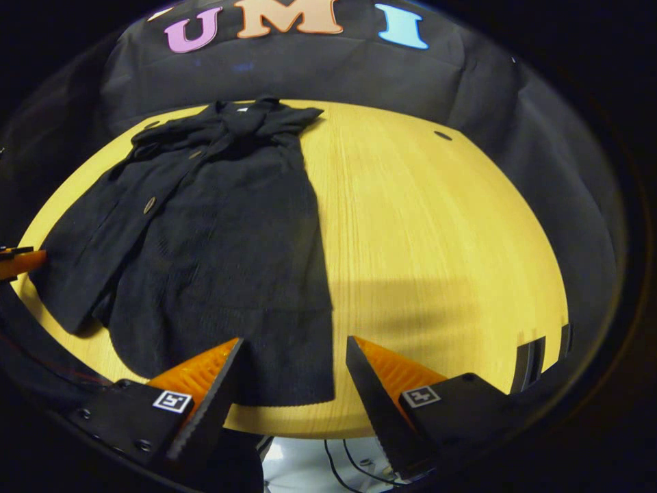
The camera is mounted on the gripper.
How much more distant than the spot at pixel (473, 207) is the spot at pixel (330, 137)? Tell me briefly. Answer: Something like 7.3 cm.
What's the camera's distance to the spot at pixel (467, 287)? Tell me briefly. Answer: Roughly 19.1 cm.
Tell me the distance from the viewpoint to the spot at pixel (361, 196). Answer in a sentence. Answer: That's 25.3 cm.
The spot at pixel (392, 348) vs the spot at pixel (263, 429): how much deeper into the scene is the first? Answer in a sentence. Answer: That's about 5.1 cm.
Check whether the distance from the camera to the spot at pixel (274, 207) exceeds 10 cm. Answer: yep
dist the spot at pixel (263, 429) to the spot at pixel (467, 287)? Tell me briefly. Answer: Approximately 22.2 cm.
